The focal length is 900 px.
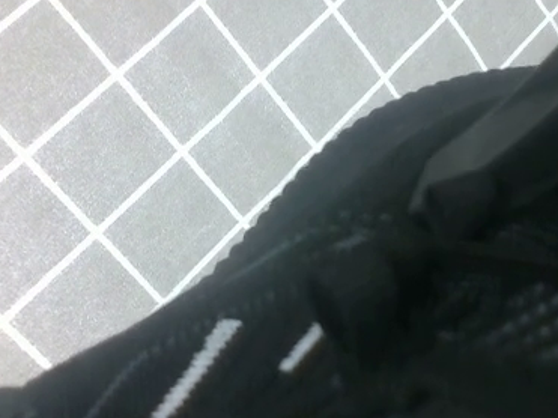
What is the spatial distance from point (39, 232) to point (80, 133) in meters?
0.041

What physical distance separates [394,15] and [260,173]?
10.0 centimetres

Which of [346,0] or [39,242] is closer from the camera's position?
[39,242]

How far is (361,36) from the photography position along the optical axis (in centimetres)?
40.5

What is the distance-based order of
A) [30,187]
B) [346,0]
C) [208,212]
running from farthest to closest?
[346,0], [208,212], [30,187]

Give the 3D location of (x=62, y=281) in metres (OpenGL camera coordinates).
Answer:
(-0.081, -0.028, -0.342)

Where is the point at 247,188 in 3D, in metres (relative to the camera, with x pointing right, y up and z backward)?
(-0.013, 0.008, -0.378)

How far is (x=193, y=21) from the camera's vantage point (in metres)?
0.369

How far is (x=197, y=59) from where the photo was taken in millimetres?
369

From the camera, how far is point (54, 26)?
34.4 cm

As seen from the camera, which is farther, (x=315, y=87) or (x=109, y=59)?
(x=315, y=87)

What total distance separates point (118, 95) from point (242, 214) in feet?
0.227

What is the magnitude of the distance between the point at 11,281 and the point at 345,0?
0.186 m

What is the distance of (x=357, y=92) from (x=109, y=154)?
11.7 centimetres

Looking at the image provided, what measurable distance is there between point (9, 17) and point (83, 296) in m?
0.106

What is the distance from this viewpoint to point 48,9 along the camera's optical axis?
0.343m

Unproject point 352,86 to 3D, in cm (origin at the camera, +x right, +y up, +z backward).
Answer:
(3.3, 5.4, -40.3)

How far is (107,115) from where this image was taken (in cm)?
35.2

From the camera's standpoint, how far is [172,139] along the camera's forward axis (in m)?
0.364

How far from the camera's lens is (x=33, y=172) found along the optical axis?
1.110ft

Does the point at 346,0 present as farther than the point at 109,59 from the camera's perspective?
Yes

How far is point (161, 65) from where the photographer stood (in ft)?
1.189

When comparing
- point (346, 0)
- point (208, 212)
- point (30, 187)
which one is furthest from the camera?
point (346, 0)
